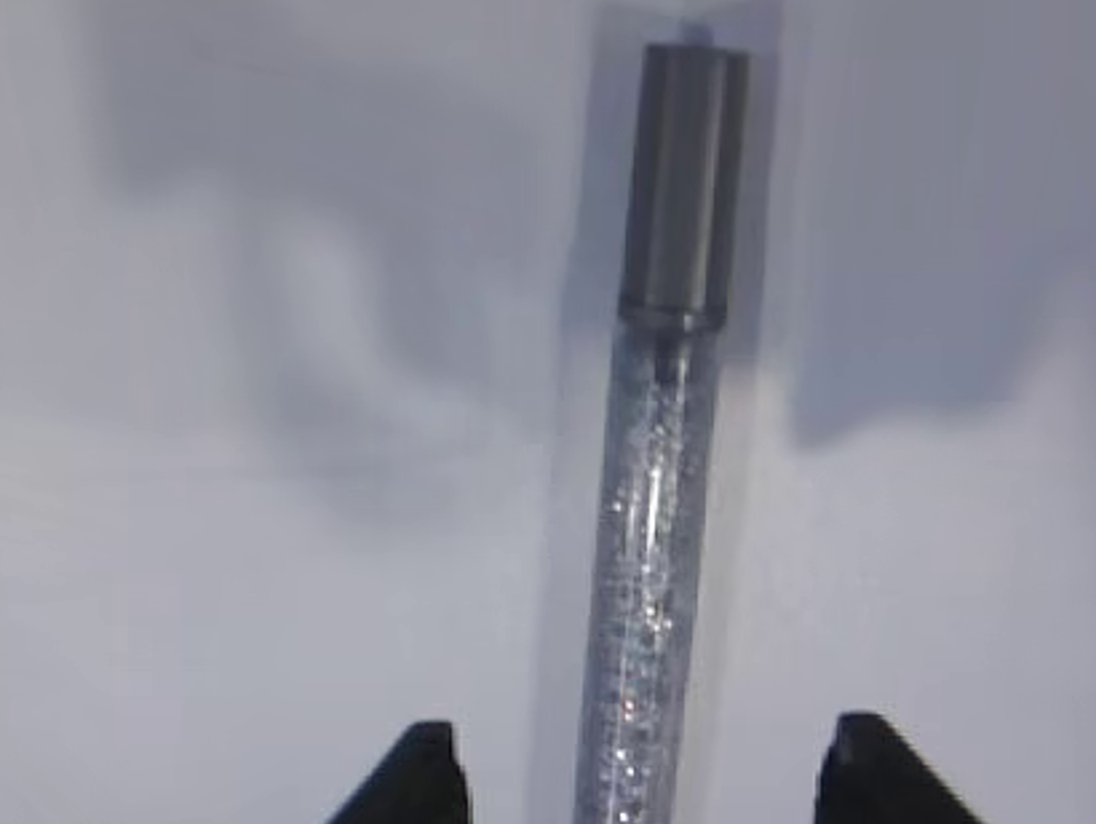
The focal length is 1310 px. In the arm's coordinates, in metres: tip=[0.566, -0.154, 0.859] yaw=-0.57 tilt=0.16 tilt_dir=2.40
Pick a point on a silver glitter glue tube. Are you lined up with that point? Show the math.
Silver glitter glue tube: at (674, 300)
Going straight down, the gripper lands at: (698, 492)
Offset right in the image ≈ -0.003 m
Offset up in the image ≈ 0.028 m
Image right, in the arm's axes = (cos(yaw), sin(yaw)) = (cos(-0.57), sin(-0.57)) = (0.842, -0.540)
Image up, in the arm's axes = (-sin(yaw), cos(yaw)) = (0.540, 0.842)
Move = offset right × image right + offset up × image up = -0.003 × (0.842, -0.540) + 0.028 × (0.540, 0.842) = (0.013, 0.025) m
Goal = tip + move = (0.566, -0.154) + (0.013, 0.025) = (0.579, -0.129) m
Distance to move = √(0.013² + 0.025²) = 0.028 m
Lined up (within 0.02 m)? 0.028 ≥ 0.02, so no
